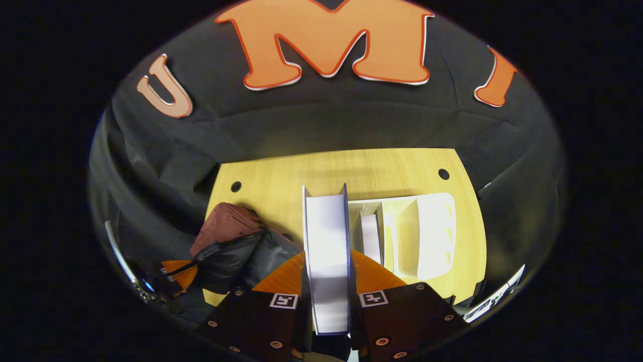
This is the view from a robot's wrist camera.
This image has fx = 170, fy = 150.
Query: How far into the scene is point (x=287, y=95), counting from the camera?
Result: roughly 296 mm
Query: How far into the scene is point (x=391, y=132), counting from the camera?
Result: roughly 449 mm
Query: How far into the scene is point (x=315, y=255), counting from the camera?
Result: roughly 121 mm
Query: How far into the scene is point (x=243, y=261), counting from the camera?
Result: roughly 339 mm
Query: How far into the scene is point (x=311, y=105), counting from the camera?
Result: roughly 334 mm
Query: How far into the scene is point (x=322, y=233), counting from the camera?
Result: roughly 128 mm
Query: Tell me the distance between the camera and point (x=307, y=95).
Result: roughly 300 mm
